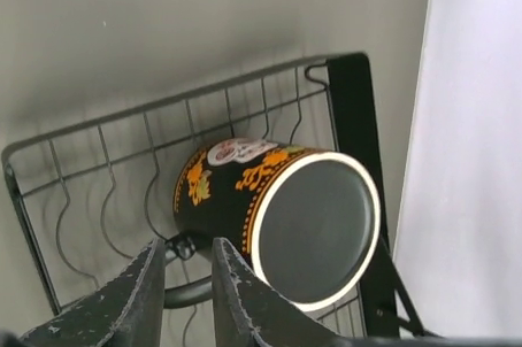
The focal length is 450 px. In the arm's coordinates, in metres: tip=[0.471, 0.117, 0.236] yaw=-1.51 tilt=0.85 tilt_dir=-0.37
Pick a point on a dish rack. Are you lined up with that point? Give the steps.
Dish rack: at (90, 183)
Going straight down, the gripper lands at: (72, 181)
Gap right in the image ≈ 0.013 m
Gap up in the image ≈ -0.002 m
Image right, in the arm's axes = (cos(yaw), sin(yaw)) = (cos(-1.51), sin(-1.51)) = (0.061, -0.998)
Image up, in the arm's axes = (-sin(yaw), cos(yaw)) = (0.998, 0.061)
Move = gap right · image right + gap up · image up = 0.013 · (0.061, -0.998) + (-0.002) · (0.998, 0.061) = (-0.001, -0.013) m
Goal = tip + move = (0.471, 0.117) + (-0.001, -0.013) = (0.470, 0.104) m
Distance to move = √((-0.001)² + (-0.013)²) = 0.013 m
Lined up (within 0.02 m)? 0.013 < 0.02, so yes
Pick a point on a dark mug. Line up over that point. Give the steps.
Dark mug: at (297, 208)
Going straight down, the gripper lands at: (72, 181)
Gap right in the image ≈ 0.109 m
Gap up in the image ≈ -0.008 m
Image right, in the arm's axes = (cos(yaw), sin(yaw)) = (cos(-1.51), sin(-1.51)) = (0.061, -0.998)
Image up, in the arm's axes = (-sin(yaw), cos(yaw)) = (0.998, 0.061)
Move = gap right · image right + gap up · image up = 0.109 · (0.061, -0.998) + (-0.008) · (0.998, 0.061) = (-0.001, -0.109) m
Goal = tip + move = (0.471, 0.117) + (-0.001, -0.109) = (0.470, 0.008) m
Distance to move = √((-0.001)² + (-0.109)²) = 0.109 m
Already lined up (within 0.02 m)? 0.109 ≥ 0.02, so no
